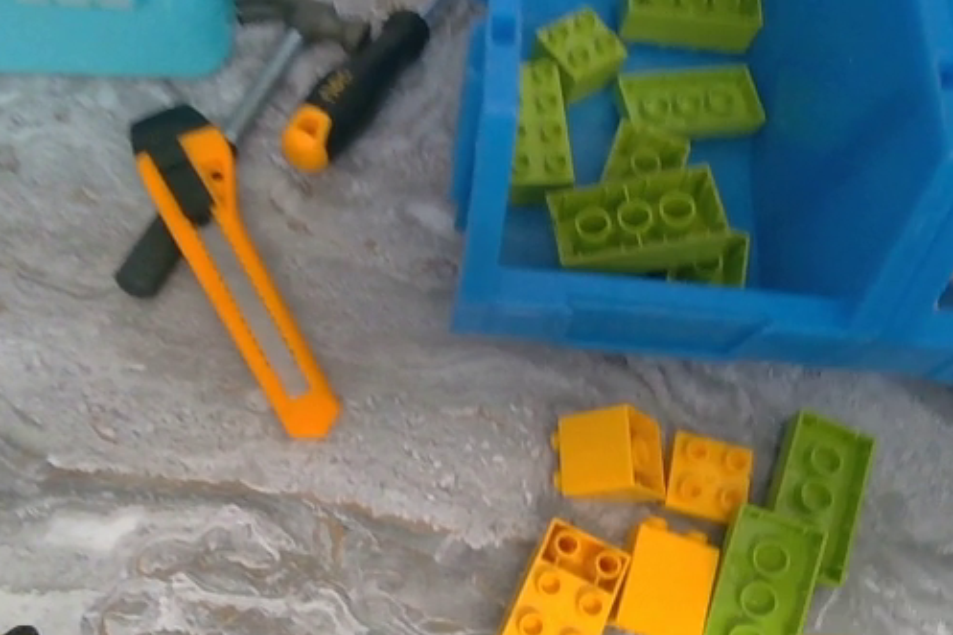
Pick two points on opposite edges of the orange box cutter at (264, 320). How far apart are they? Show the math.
Actual size: about 15.4 cm
Edges: (161, 112), (323, 437)
Size in the image = sqrt((323 - 161)^2 + (437 - 112)^2) = 363 px
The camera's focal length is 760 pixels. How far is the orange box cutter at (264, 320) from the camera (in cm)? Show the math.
Distance = focal length * actual size / size in the image = 760 * 15.4 / 363 = 32.2 cm
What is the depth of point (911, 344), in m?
0.270
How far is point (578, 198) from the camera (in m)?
0.296
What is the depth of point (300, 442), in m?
0.303
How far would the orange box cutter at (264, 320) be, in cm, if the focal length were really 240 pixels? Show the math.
Distance = focal length * actual size / size in the image = 240 * 15.4 / 363 = 10.2 cm
